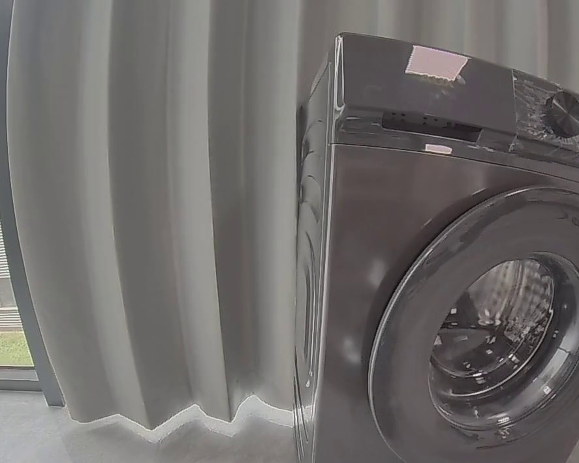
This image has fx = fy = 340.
Q1. Which is closer to where the photo was taken from, the surface at (x=446, y=256) or the surface at (x=26, y=291)?
A1. the surface at (x=446, y=256)

Q2. Could you estimate how far the surface at (x=132, y=265) is from the camera?
A2. 73.0cm

Q3. Checking: how far is the surface at (x=530, y=128) from the surface at (x=330, y=345)?
A3. 36.8cm

